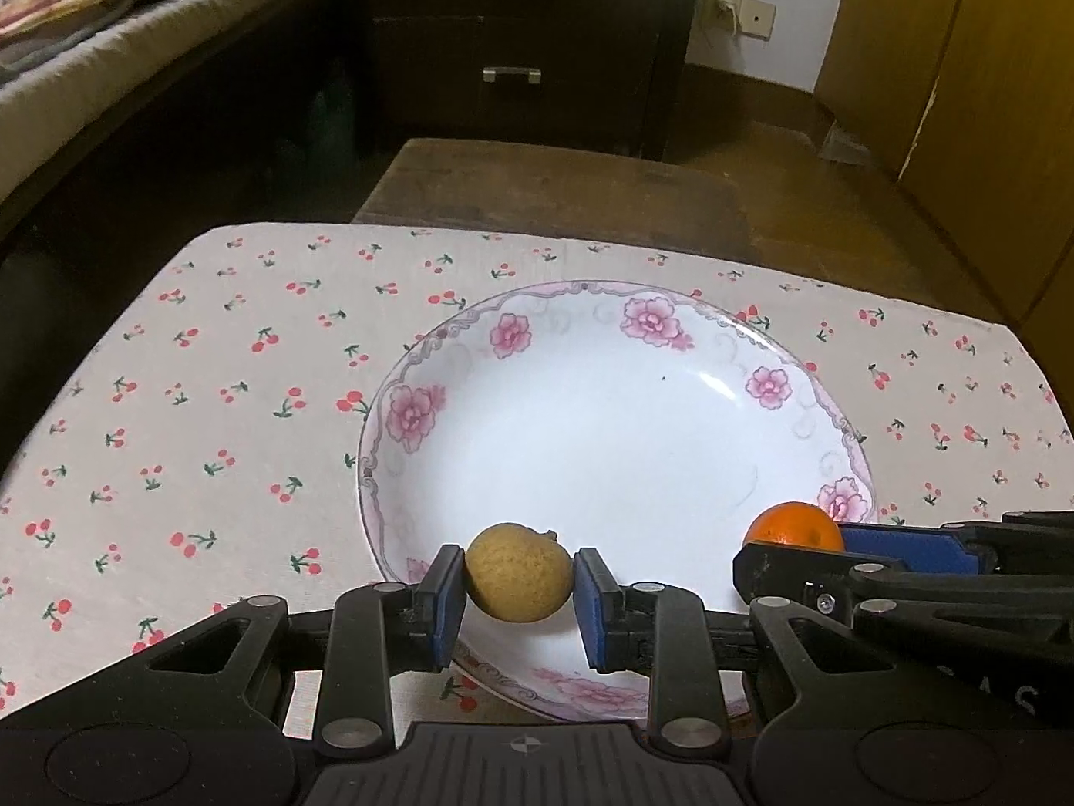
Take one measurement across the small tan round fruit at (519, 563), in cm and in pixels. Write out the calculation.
True span ≈ 2.6 cm
Edges: (519, 524), (519, 623)
Span in pixels = 623 - 524 = 99 px
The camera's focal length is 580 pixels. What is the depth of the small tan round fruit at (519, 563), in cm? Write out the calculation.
Distance = focal length · true span / span in pixels = 580 · 2.6 / 99 = 15.2 cm
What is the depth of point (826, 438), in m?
0.212
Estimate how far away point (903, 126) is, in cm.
81.4
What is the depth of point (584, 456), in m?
0.228
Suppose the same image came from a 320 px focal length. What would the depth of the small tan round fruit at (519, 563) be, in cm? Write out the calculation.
Distance = focal length · true span / span in pixels = 320 · 2.6 / 99 = 8.4 cm
